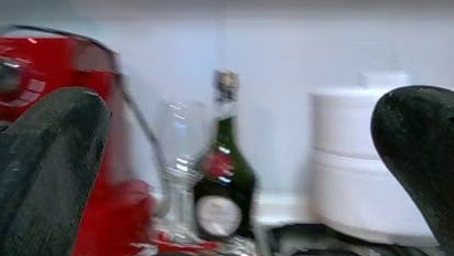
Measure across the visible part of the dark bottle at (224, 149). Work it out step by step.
Actual span ≈ 22.7 cm
Endpoints: (224, 72), (224, 238)
Span in pixels = 238 - 72 = 166 px
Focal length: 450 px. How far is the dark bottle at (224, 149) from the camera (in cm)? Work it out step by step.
Depth = focal length * actual span / span in pixels = 450 * 22.7 / 166 = 61.5 cm
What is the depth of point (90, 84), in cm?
56.0
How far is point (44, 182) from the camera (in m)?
0.066
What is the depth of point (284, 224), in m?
0.588
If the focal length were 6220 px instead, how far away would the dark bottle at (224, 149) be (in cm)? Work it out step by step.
Depth = focal length * actual span / span in pixels = 6220 * 22.7 / 166 = 850.6 cm
